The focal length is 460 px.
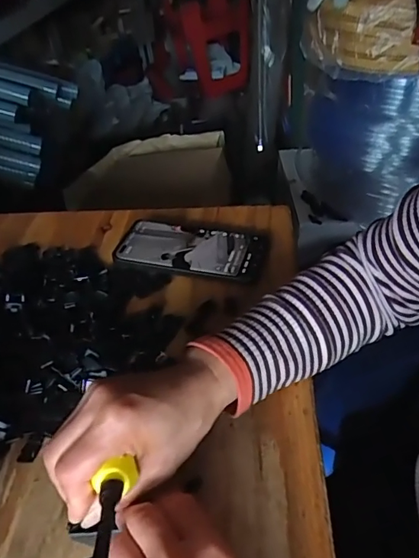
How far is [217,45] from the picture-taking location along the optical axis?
2545 millimetres

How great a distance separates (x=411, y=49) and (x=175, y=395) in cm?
72.4

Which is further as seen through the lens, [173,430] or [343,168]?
[343,168]

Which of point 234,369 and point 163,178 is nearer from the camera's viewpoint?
point 234,369

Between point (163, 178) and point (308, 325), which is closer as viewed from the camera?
point (308, 325)

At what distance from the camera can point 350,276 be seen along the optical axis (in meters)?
0.378

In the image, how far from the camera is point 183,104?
7.128 feet

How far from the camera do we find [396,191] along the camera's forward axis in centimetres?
89.6

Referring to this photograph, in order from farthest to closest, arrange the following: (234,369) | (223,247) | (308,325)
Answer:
(223,247) → (308,325) → (234,369)

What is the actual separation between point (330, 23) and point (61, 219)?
55.8 centimetres

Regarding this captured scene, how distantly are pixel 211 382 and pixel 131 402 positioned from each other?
0.193 ft

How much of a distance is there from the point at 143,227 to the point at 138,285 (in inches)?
3.45

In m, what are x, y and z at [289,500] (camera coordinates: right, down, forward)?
(0.054, 0.148, 0.310)

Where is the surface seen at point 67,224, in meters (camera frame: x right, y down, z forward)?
(-0.184, -0.070, 0.608)

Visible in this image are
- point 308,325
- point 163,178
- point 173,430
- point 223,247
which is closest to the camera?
point 173,430

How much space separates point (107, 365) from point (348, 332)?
20.6cm

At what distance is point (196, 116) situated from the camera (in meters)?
2.225

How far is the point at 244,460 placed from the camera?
33.5 centimetres

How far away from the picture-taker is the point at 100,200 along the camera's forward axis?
1065 mm

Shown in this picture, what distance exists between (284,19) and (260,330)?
98.9cm

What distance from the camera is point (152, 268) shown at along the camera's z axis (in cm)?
49.9

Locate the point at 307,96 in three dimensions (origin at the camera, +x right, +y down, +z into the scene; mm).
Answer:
(254, -472, 1176)

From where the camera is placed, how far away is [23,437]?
366 mm
